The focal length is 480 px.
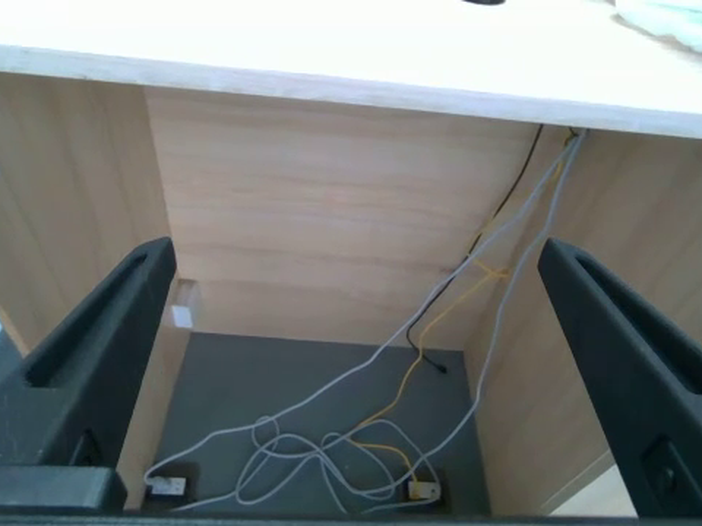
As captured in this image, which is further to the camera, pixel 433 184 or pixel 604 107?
pixel 433 184

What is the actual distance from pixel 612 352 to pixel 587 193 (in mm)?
758

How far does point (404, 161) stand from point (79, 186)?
522mm

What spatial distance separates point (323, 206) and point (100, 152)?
0.418m

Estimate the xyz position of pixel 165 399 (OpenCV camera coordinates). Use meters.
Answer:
(-0.412, 0.304, 1.032)

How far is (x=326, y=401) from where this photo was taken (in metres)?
1.115

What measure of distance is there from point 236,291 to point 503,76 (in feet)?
2.924

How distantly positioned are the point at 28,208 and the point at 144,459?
649 millimetres

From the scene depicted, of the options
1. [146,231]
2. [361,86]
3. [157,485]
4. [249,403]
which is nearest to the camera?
[361,86]

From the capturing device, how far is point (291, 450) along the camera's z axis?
1.039m

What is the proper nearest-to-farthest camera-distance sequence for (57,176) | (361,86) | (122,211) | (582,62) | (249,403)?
1. (361,86)
2. (582,62)
3. (57,176)
4. (122,211)
5. (249,403)

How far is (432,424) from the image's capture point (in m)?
1.117

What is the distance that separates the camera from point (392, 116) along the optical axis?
0.805 meters

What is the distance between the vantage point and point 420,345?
123.8 cm

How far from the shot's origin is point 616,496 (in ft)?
2.464

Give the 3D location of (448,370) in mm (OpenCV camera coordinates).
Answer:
(237, 269, 1204)

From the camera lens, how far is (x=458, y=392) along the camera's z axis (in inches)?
46.20

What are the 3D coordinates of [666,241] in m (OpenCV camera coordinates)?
(0.387, -0.026, 0.613)

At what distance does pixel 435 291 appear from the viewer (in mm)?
1096

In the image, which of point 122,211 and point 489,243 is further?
point 489,243

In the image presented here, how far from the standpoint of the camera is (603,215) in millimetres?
735

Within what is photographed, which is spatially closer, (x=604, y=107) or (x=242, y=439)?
(x=604, y=107)

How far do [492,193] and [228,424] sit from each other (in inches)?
29.13
